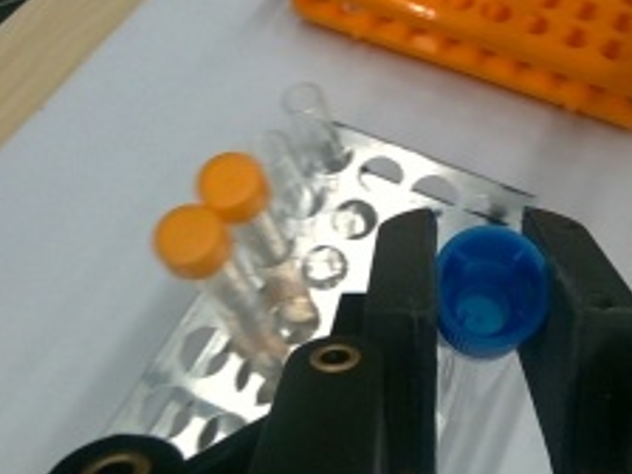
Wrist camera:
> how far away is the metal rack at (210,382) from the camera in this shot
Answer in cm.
22.3
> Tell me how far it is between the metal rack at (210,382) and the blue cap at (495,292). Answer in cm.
15.2
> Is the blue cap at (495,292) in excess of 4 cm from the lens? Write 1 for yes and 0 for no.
1
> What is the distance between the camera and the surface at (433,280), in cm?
8.3
